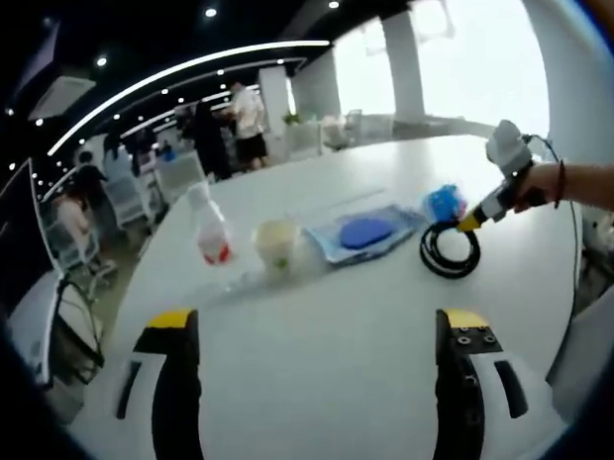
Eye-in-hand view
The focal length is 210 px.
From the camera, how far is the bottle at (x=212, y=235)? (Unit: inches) About 10 in.
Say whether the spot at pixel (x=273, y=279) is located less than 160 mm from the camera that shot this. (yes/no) No.
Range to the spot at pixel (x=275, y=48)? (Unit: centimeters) Depth: 347 cm.
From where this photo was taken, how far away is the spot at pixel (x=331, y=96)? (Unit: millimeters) I'd say 4022 mm.
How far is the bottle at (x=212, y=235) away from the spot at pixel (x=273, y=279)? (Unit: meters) My estimate is 0.12 m.
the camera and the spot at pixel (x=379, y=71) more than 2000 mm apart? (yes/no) Yes.
